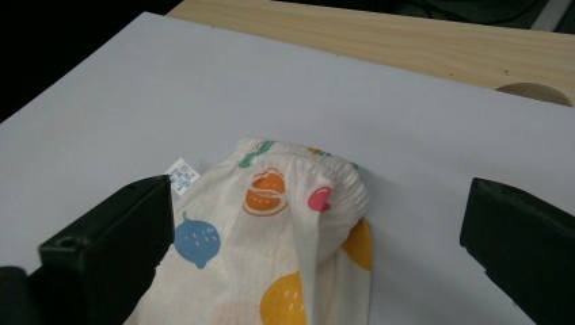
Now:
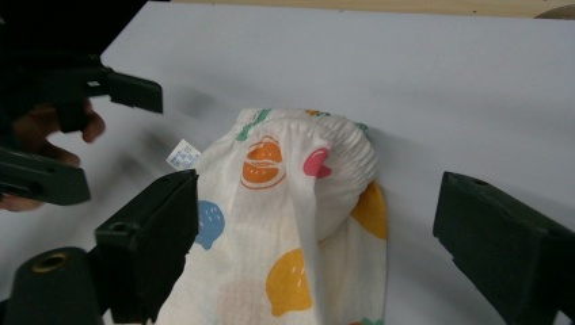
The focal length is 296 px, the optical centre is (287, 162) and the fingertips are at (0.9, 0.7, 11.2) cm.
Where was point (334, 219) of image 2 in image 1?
[327, 249]
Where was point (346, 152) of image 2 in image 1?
[344, 190]
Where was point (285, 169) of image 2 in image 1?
[288, 201]
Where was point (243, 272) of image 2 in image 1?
[239, 294]
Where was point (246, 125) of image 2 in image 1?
[248, 153]
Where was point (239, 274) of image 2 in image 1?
[235, 295]
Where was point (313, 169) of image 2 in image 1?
[318, 205]
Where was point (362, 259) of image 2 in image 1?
[349, 287]
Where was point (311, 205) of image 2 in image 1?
[314, 237]
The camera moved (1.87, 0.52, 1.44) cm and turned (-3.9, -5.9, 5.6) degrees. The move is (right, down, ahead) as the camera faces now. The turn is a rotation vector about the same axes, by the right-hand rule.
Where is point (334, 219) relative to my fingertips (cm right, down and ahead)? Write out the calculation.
Match in image 1: (327, 249)
Lens distortion: small
Without the rotation = (327, 249) rotated by (3.9, 5.9, -5.6) degrees = (365, 223)
Disparity in x = 365 - 334 = 31 px
Pixels from centre = 365 - 287 = 78 px
Depth = (focal length * move right - pixels from centre * move ahead) / disparity = (296 * 1.87 - 78 * 1.44) / 31 = (553.52 - 112.32) / 31 = 441.2 / 31 = 14.2 cm
Right of the camera = (x - centre x) * depth / focal length = (334 - 287) * 14.2 / 296 = 2.3 cm
Down from the camera = (y - centre y) * depth / focal length = (219 - 162) * 14.2 / 296 = 2.7 cm
Offset = (right, down, depth) - fingertips = (2.3, 2.7, 14.2) - (0.9, 0.7, 11.2) = (1.4, 2.0, 3.0) cm
Between the fingers? no
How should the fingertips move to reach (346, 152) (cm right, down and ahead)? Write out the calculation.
Match in image 1: (344, 190)
Lens distortion: small
Without the rotation = (344, 190) rotated by (3.9, 5.9, -5.6) degrees = (378, 163)
Disparity in x = 378 - 346 = 32 px
Pixels from centre = 378 - 287 = 91 px
Depth = (focal length * move right - pixels from centre * move ahead) / disparity = (296 * 1.87 - 91 * 1.44) / 32 = (553.52 - 131.04) / 32 = 422.48 / 32 = 13.2 cm
Right of the camera = (x - centre x) * depth / focal length = (346 - 287) * 13.2 / 296 = 2.6 cm
Down from the camera = (y - centre y) * depth / focal length = (152 - 162) * 13.2 / 296 = -0.4 cm
Offset = (right, down, depth) - fingertips = (2.6, -0.4, 13.2) - (0.9, 0.7, 11.2) = (1.7, -1.1, 2.0) cm
Between the fingers? no
